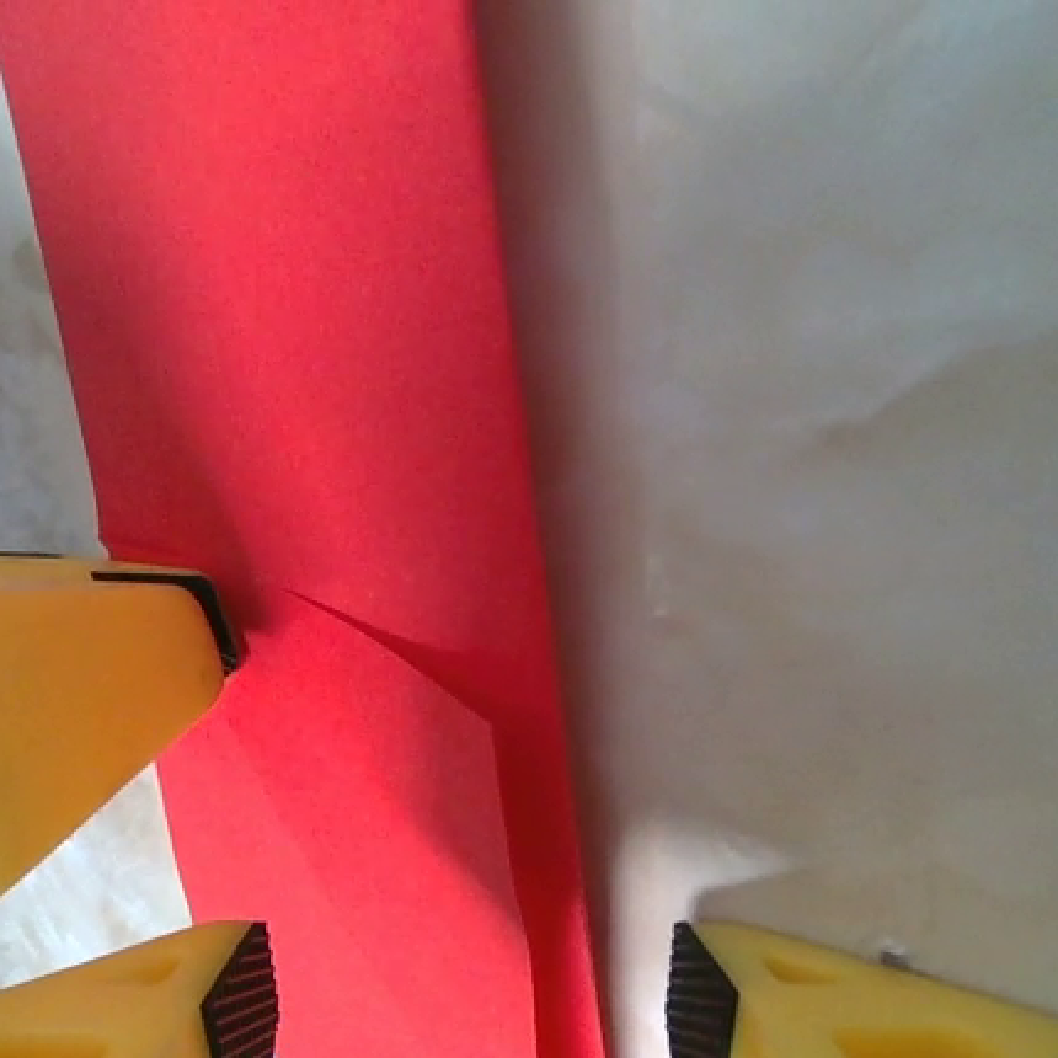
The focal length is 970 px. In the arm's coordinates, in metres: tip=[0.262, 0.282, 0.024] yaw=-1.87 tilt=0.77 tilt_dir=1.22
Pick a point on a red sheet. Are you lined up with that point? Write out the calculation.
Red sheet: pixel (262, 198)
Going straight down, the gripper lands at: (558, 901)
Gap right in the image ≈ -0.042 m
Gap up in the image ≈ 0.069 m
Image right, in the arm's axes = (cos(yaw), sin(yaw)) = (cos(-1.87), sin(-1.87)) = (-0.295, -0.956)
Image up, in the arm's axes = (-sin(yaw), cos(yaw)) = (0.956, -0.295)
Move = gap right * image right + gap up * image up = -0.042 * (-0.295, -0.956) + 0.069 * (0.956, -0.295) = (0.078, 0.020) m
Target = tip + move = (0.262, 0.282) + (0.078, 0.020) = (0.340, 0.302) m
Length of the move = sqrt(0.078^2 + 0.020^2) = 0.081 m
Lined up (within 0.02 m)? 0.081 >= 0.02, so no
